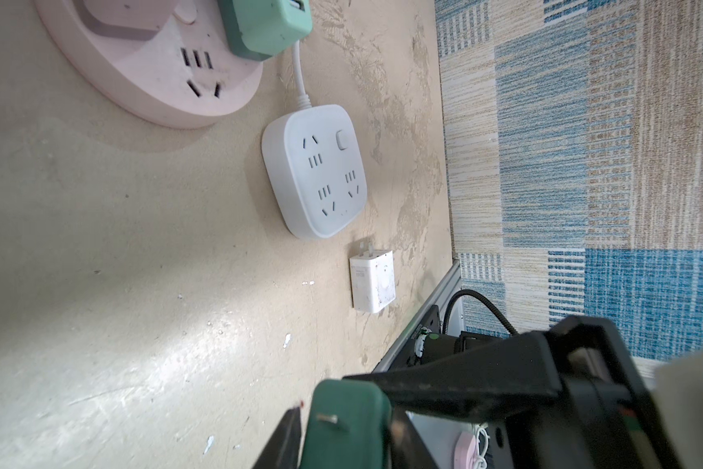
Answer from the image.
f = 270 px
Would carrying the green plug at column 349, row 406 to the white charger at column 373, row 280 move it farther from the camera or closer to the camera?
Answer:
Farther.
The teal adapter at column 267, row 25 doesn't move. Which way, right or left, does the pink round power strip at column 149, row 76 need to travel in the image to reach it?
Answer:
Right.
Is the white charger at column 373, row 280 too wide to grasp if the fingers open to 9 centimeters? (Y/N)
Answer:
N.
To get to the pink round power strip at column 149, row 76, does the white square power strip at column 314, row 170 need to travel up or down in the frame?
Answer:
Up.
To reach the pink round power strip at column 149, row 76, which way would the white charger at column 373, row 280 need to slide across the image, right or left?
Answer:
Left.
